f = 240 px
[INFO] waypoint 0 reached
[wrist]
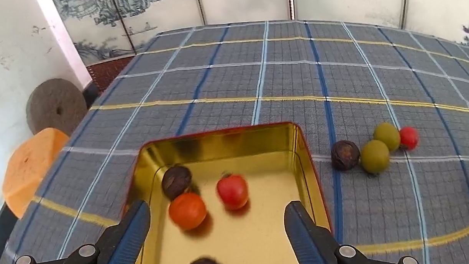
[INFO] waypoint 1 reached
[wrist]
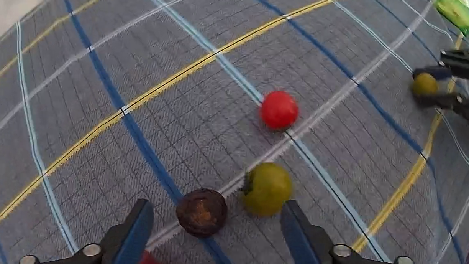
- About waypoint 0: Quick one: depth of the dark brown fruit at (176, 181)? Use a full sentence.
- The camera is separated from the dark brown fruit at (176, 181) by 243 mm.
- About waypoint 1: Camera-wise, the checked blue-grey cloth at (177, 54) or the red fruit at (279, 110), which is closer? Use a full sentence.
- The nearer to the camera, of the checked blue-grey cloth at (177, 54) and the red fruit at (279, 110), is the red fruit.
